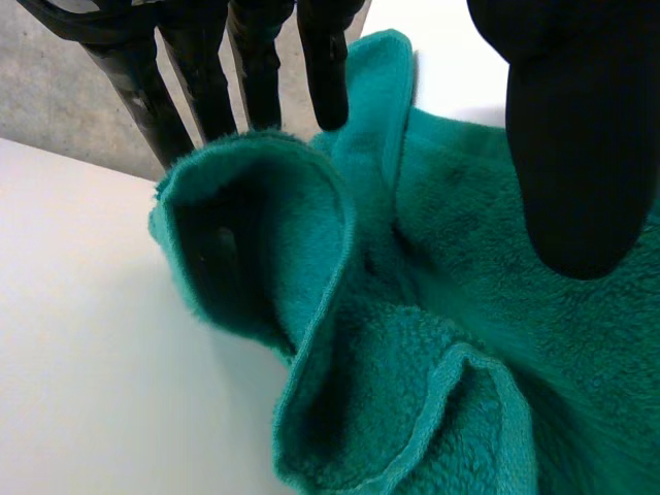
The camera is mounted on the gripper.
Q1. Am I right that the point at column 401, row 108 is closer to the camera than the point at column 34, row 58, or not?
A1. Yes.

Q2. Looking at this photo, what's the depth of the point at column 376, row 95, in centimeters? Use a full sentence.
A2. The point at column 376, row 95 appears at a camera distance of 27.0 centimetres.

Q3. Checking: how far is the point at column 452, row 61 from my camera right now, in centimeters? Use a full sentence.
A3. The estimated depth of the point at column 452, row 61 from the camera is 23.8 centimetres.

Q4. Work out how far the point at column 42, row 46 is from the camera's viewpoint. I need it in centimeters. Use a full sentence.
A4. Along the camera's viewing axis, the point at column 42, row 46 is 43.6 centimetres out.

